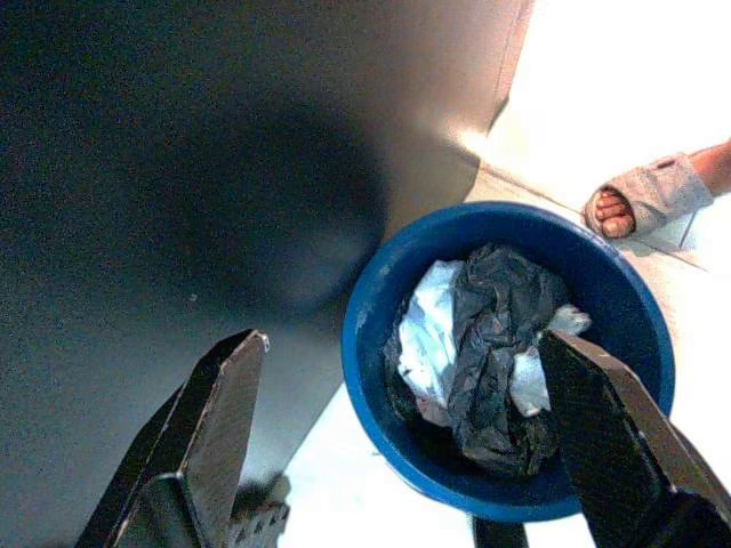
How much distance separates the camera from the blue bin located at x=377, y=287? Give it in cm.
Looks like 48.5 centimetres.
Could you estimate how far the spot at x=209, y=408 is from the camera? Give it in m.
Roughly 0.079 metres from the viewpoint.
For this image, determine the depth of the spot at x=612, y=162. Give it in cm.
Roughly 73.2 centimetres.
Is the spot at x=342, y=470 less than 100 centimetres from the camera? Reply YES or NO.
YES.
